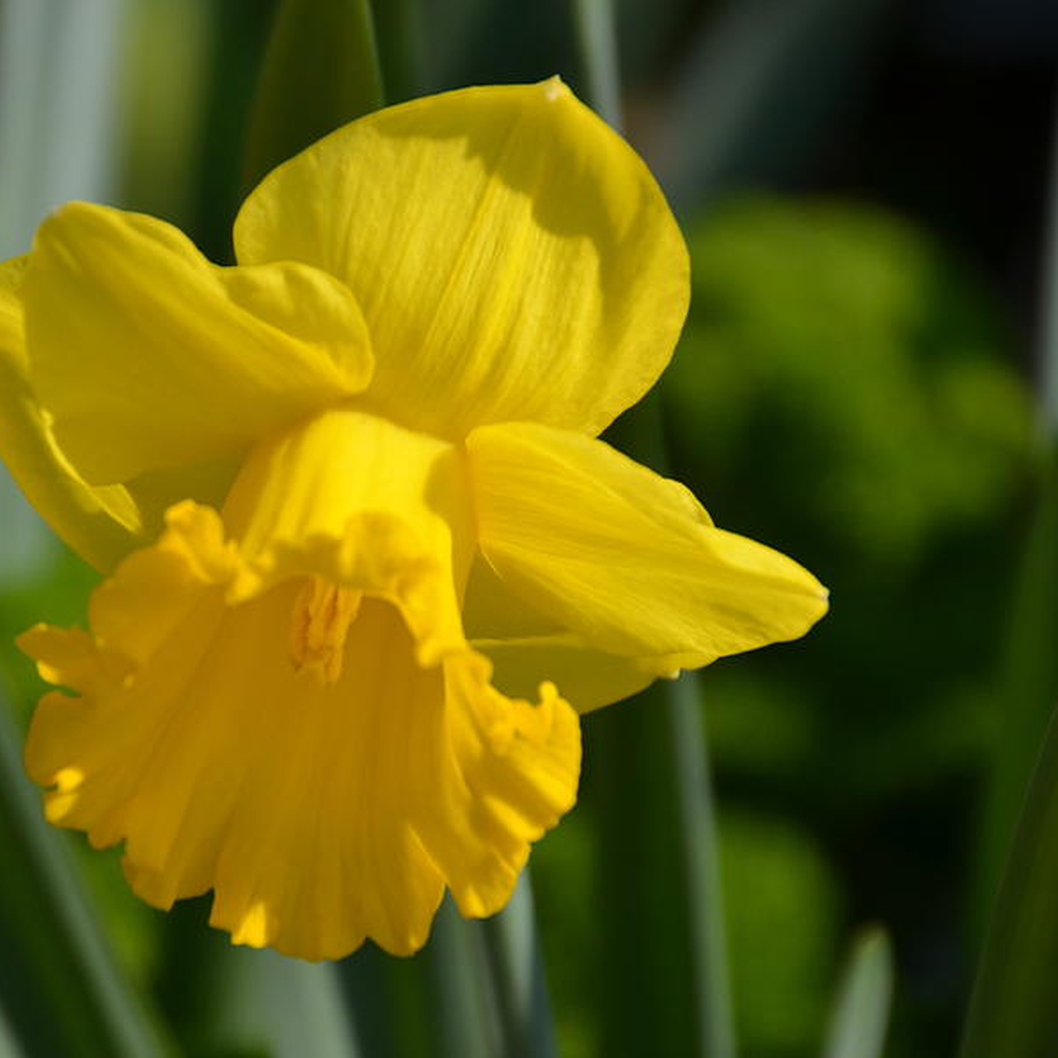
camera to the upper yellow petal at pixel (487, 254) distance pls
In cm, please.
Close to 24.4 centimeters.

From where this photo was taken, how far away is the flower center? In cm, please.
Estimated at 25.0 centimeters.

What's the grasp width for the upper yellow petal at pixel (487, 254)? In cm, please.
Maybe 3.9 centimeters.

